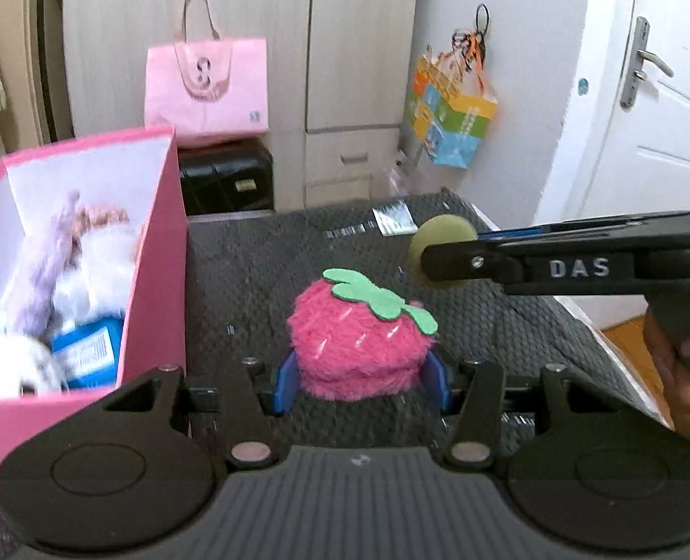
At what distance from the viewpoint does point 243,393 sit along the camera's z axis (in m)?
0.085

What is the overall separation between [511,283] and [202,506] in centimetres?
11.9

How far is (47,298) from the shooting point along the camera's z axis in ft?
0.641

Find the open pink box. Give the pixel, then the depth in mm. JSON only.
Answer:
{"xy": [153, 268], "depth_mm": 181}

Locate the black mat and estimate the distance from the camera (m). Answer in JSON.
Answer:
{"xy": [254, 268], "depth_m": 0.326}

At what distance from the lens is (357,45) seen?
3.150ft

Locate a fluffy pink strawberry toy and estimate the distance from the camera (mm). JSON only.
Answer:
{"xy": [360, 348], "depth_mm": 131}

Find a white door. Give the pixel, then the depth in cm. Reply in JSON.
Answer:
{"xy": [654, 113], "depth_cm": 60.4}

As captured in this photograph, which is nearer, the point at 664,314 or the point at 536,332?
the point at 664,314

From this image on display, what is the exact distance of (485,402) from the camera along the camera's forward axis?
0.079 m

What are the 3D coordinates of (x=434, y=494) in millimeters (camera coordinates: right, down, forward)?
(14, 34, 51)

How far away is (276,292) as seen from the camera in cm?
30.4

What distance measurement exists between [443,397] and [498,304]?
0.751ft

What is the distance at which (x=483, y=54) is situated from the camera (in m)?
0.738

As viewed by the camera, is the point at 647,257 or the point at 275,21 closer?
the point at 647,257

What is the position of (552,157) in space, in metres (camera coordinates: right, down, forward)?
(0.420, -0.243, 0.646)

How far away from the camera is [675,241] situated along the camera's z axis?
7.7 cm

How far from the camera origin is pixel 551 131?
0.628 meters

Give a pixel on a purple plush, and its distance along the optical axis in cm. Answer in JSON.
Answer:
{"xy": [43, 268], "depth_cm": 19.7}

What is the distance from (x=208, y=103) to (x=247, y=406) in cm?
90.2

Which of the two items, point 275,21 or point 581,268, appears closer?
point 581,268

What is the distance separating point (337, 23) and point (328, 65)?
135 millimetres
